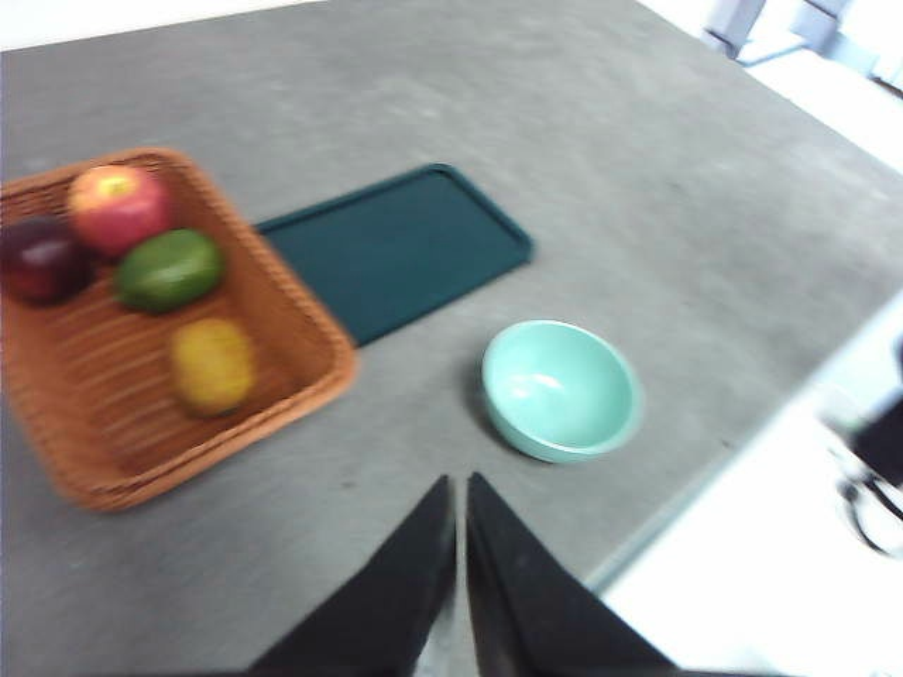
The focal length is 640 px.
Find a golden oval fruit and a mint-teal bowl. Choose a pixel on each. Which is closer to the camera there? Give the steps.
Golden oval fruit: pixel (213, 364), depth ≈ 43.5 cm
Mint-teal bowl: pixel (560, 391), depth ≈ 52.8 cm
Compare the depths: 43.5 < 52.8
Closer to the camera: golden oval fruit
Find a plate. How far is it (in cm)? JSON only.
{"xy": [397, 250], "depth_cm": 61.3}
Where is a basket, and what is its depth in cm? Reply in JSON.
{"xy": [85, 439], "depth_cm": 41.8}
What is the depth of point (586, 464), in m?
0.509
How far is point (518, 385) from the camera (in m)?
0.528
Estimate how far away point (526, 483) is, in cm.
48.9
